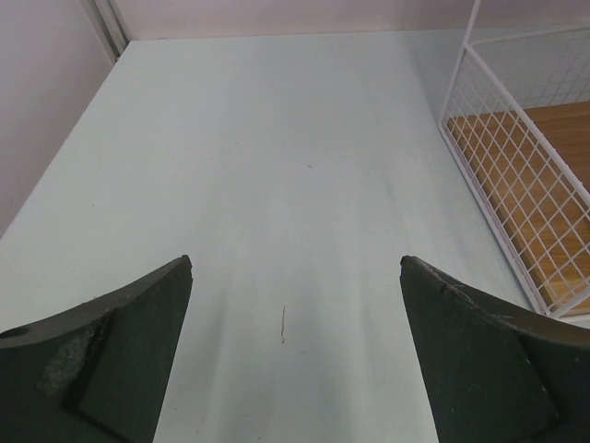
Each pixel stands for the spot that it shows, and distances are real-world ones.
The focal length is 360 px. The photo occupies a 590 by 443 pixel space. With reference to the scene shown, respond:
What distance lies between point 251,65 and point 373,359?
1.158 feet

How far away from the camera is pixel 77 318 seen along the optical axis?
0.086 metres

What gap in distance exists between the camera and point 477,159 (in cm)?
28.4

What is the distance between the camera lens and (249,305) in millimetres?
239

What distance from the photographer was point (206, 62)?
43.9cm

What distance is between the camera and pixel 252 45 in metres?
0.455

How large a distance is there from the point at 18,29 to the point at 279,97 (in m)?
0.293

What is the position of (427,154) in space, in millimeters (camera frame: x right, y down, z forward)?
(115, -57, 314)

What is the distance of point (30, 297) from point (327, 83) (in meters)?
0.330

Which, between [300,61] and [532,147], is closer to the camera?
[532,147]

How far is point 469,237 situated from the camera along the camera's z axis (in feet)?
0.850

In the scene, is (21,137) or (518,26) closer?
(21,137)

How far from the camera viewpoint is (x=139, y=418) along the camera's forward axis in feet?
0.337

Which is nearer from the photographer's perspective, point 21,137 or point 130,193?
point 130,193

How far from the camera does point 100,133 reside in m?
0.368

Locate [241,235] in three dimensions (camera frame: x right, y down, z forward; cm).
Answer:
(-4.0, 1.1, 27.4)

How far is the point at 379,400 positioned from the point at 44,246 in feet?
0.880

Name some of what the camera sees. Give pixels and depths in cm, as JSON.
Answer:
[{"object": "shelf", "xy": [516, 185], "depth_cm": 26.7}]
